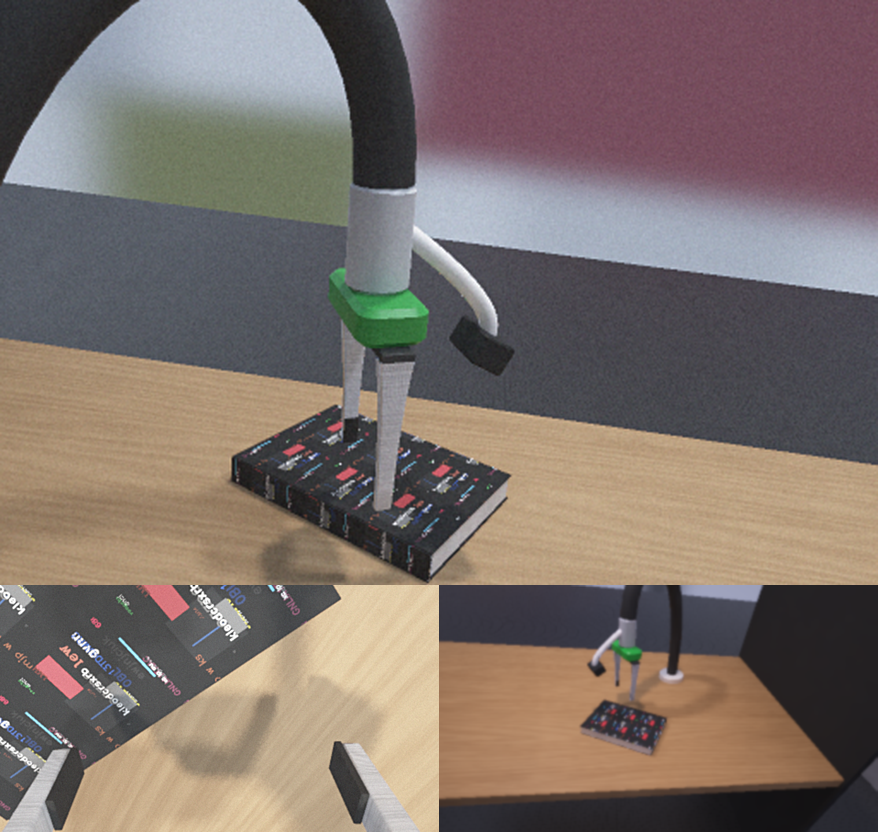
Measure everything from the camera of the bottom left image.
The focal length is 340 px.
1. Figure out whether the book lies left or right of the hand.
left
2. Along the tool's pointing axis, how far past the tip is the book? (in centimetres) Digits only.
5
